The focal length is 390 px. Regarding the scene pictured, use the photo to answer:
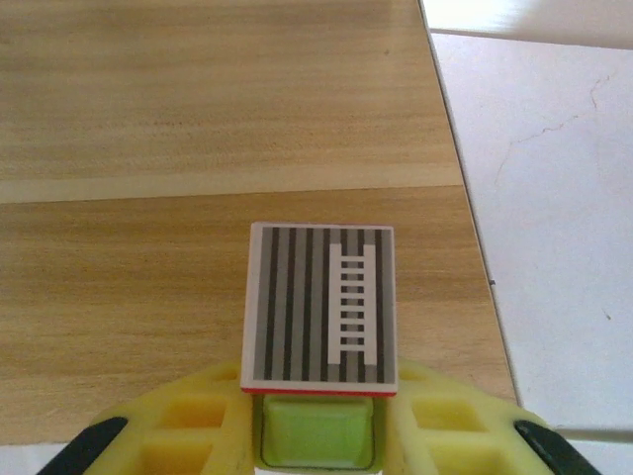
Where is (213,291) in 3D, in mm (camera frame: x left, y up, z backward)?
(33, -17, -126)

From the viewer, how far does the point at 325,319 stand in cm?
7.0

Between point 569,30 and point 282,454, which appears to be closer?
point 282,454

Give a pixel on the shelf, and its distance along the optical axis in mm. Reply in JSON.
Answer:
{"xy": [129, 307], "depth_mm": 124}

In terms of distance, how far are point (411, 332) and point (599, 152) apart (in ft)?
1.106

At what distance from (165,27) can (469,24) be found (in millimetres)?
347

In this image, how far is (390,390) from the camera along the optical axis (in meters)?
0.065

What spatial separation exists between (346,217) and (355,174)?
0.060 feet

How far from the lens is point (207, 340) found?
4.70 inches

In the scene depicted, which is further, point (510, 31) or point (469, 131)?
point (510, 31)

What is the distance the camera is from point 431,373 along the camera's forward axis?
0.080 metres

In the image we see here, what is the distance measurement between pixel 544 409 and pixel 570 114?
0.270 metres

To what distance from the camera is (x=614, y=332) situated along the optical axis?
0.281 metres

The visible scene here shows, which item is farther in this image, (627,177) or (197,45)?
(627,177)

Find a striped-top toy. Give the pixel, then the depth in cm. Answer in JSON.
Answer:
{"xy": [318, 302], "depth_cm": 7.1}

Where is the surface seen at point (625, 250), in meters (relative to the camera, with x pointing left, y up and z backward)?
(-0.248, -0.011, -0.307)

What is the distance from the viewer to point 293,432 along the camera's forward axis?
7.2 centimetres

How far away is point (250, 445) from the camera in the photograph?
0.217 feet

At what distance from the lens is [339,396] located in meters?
0.070
